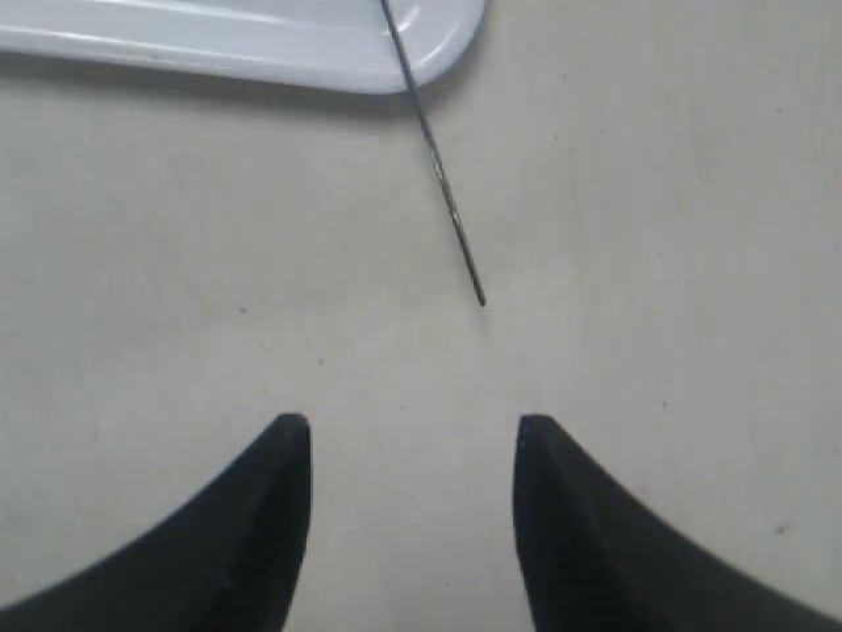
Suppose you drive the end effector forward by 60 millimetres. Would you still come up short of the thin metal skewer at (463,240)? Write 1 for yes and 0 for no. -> 1
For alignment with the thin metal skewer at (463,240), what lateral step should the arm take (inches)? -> right by 0.6
